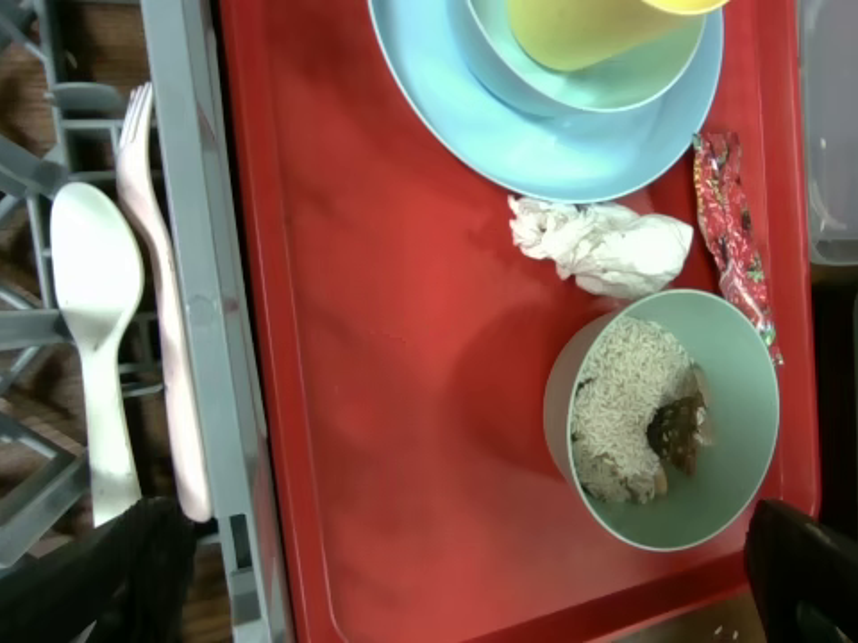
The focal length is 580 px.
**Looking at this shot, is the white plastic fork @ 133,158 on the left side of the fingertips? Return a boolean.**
true

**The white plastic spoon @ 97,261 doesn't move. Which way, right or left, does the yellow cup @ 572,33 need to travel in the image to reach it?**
left

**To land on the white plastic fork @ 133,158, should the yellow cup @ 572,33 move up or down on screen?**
down

